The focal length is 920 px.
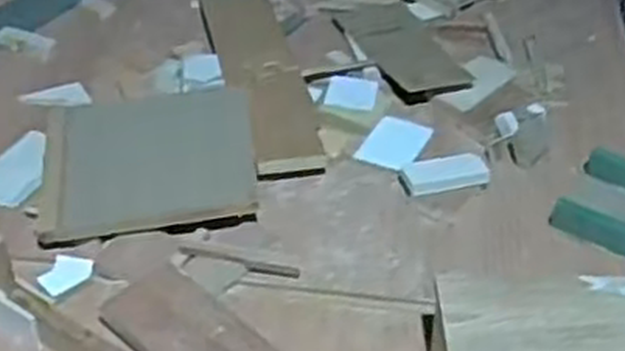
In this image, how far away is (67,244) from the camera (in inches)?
41.20

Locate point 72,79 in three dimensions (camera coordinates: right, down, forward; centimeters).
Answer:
(-33.1, -13.2, 130.8)

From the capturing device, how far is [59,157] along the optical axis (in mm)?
1089

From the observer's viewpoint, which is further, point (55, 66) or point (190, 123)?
point (55, 66)

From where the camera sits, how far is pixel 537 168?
117.3 cm

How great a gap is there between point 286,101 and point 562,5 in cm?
55.4

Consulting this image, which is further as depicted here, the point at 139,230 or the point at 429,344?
the point at 139,230

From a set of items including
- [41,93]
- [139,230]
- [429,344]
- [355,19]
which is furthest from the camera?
[355,19]

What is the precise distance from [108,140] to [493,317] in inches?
19.15

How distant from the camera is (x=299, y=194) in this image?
1.13m

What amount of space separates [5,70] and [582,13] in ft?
2.91

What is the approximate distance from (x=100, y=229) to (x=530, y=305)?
0.49 m

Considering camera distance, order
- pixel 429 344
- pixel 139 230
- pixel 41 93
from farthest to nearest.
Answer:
pixel 41 93 → pixel 139 230 → pixel 429 344

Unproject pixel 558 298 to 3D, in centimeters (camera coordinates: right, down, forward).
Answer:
(23.2, 11.7, 85.8)

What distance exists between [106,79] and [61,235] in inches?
12.52

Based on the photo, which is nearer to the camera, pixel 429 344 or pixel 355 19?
pixel 429 344

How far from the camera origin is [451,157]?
115.5cm

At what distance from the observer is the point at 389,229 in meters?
1.08

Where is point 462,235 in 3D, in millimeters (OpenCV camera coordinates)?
(177, 70, 1078)

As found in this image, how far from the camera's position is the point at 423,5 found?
1456 millimetres

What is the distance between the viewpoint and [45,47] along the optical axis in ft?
4.43

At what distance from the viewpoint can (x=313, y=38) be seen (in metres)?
1.39

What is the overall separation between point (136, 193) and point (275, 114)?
0.755 feet
